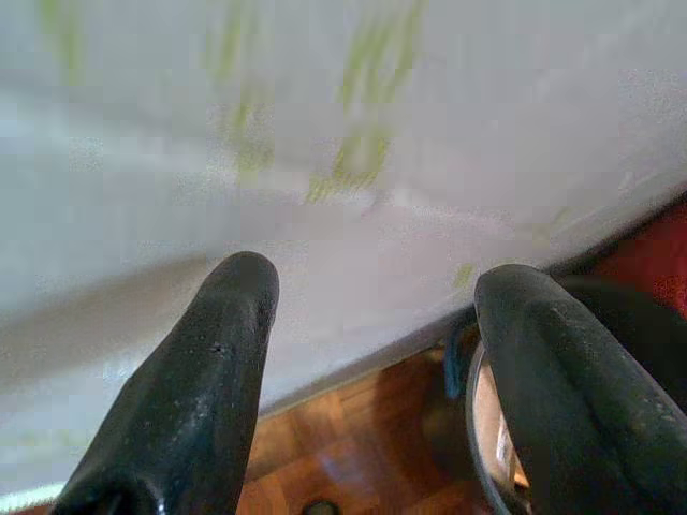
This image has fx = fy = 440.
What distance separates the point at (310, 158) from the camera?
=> Approx. 10.4 cm.
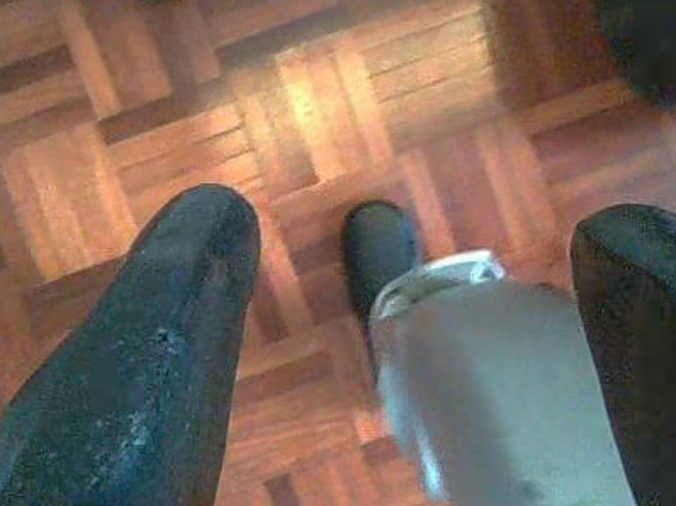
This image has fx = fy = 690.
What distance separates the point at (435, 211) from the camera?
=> Approx. 63.7 cm.
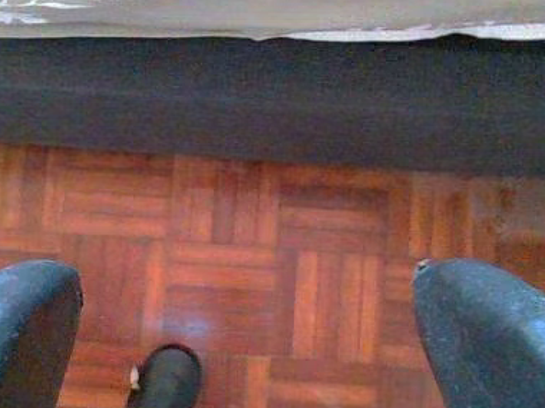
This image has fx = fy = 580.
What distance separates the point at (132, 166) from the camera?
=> Approx. 70.4 cm.
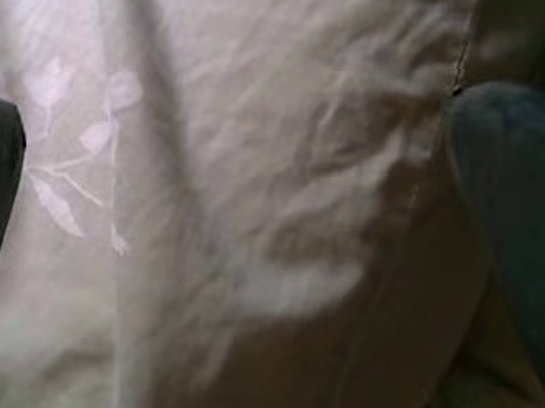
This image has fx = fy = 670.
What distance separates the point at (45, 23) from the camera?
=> Approx. 27.9 cm.
